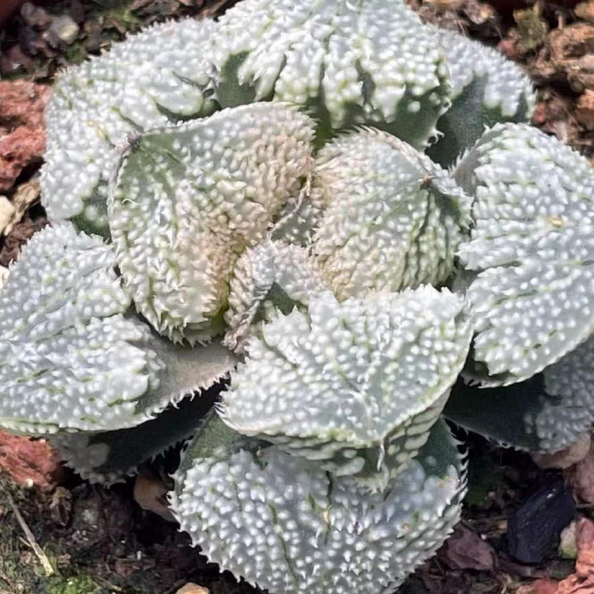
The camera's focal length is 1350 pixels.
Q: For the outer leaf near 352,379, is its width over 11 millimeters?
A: Yes
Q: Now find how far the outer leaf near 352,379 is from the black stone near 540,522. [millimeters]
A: My estimate is 41 millimeters.
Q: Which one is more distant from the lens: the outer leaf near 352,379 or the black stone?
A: The black stone.
